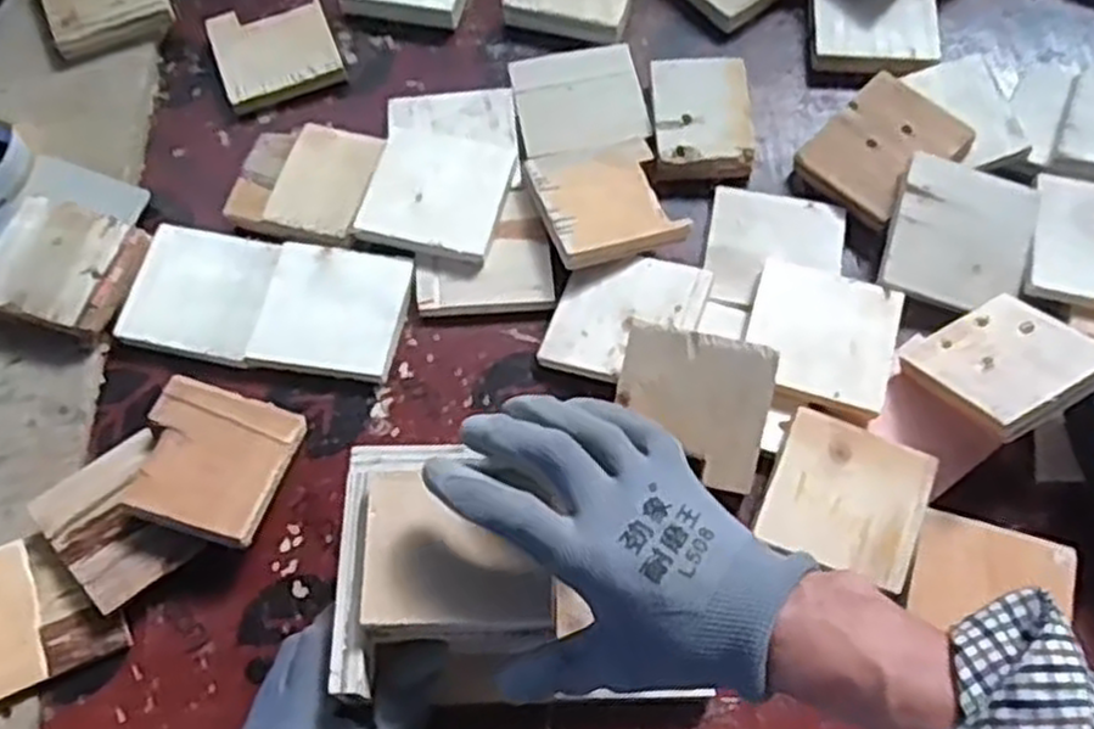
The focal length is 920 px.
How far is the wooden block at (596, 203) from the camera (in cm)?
61.3
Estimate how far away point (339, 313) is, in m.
0.596
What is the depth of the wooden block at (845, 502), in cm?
54.1
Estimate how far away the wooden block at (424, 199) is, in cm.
62.5
